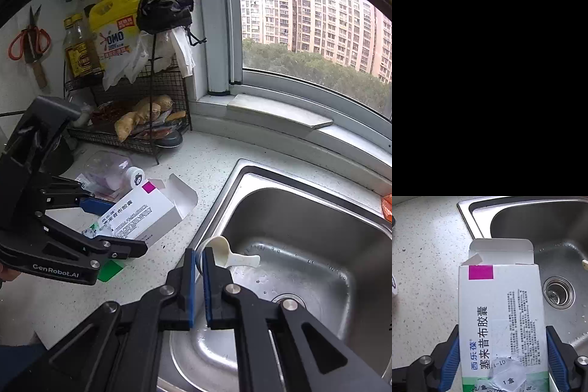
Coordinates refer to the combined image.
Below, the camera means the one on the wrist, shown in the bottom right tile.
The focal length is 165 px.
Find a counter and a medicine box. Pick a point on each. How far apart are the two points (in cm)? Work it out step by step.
Counter: pixel (425, 245), depth ≈ 24.1 cm
Medicine box: pixel (502, 320), depth ≈ 9.9 cm
Difference across the image ≈ 15.2 cm
Depth difference = 24.1 - 9.9 = 14.2 cm
Distance = √(difference across the image² + depth difference²) = √(15.2² + 14.2²) = 20.8 cm
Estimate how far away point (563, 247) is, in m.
0.520
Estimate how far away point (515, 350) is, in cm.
9.3
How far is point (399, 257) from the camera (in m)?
0.224
